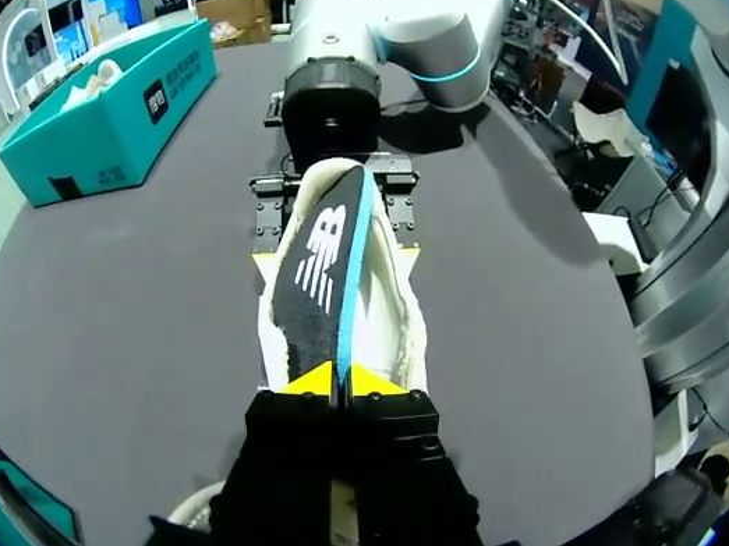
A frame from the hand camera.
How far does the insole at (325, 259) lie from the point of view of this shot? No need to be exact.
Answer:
13 cm
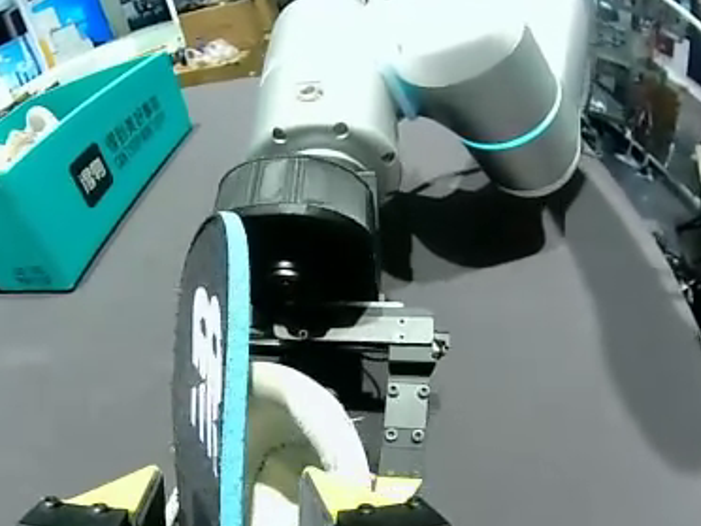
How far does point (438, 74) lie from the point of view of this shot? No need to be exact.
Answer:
22 cm
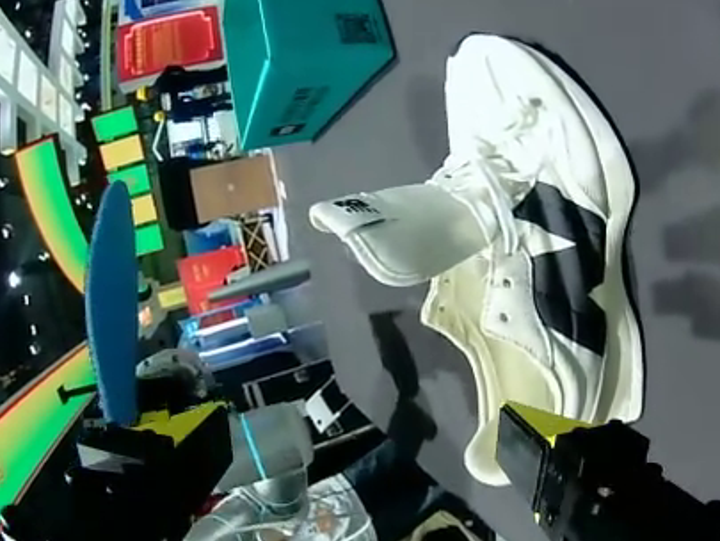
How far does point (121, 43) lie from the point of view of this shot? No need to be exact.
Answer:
511 cm
